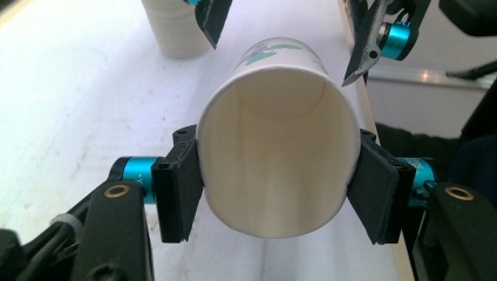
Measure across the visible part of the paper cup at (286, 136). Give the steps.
Real size: about 5.5 cm
Endpoints: (198, 149), (358, 126)
Size in the image = sqrt((358 - 198)^2 + (149 - 126)^2) = 162 px
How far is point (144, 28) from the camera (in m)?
0.368
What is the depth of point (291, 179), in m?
0.112
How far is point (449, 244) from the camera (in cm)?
5.8
